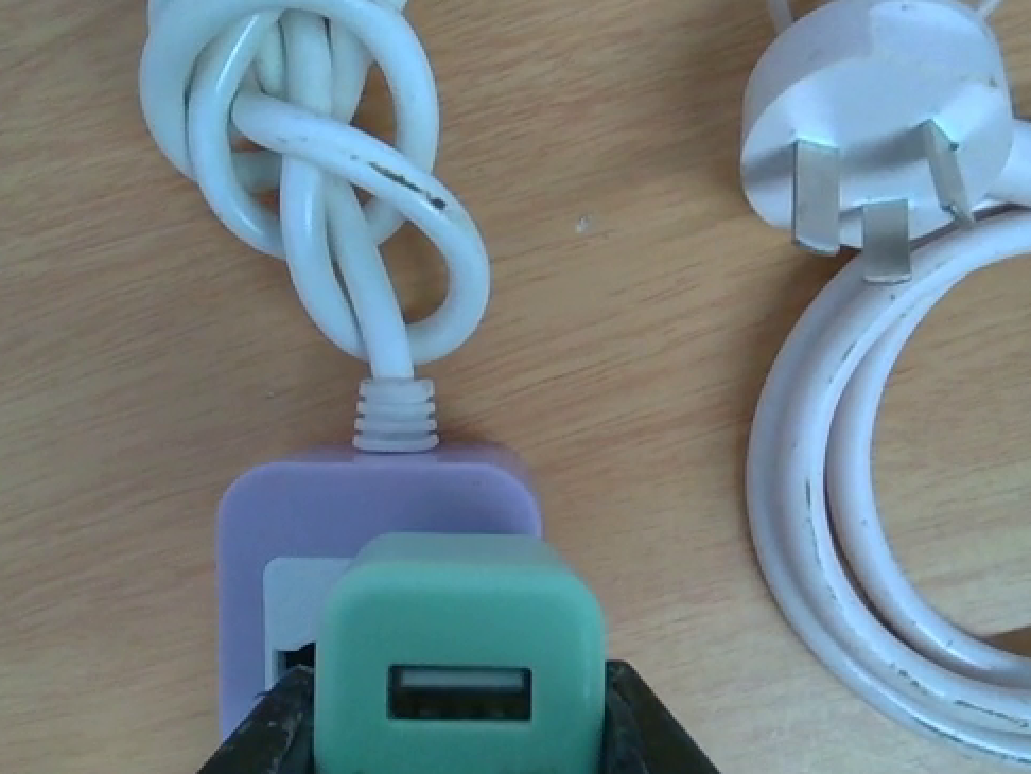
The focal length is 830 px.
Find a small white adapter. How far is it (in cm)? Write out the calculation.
Location: (877, 104)
Edges: (760, 63), (995, 181)
Size in pixels = sqrt((995 - 760)^2 + (181 - 63)^2) = 263 px
True size ≈ 3.9 cm
Distance from the camera = focal length * true size / size in pixels = 830 * 3.9 / 263 = 12.3 cm
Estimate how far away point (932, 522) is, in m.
0.144
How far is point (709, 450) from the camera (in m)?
0.147
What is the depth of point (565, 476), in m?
0.149
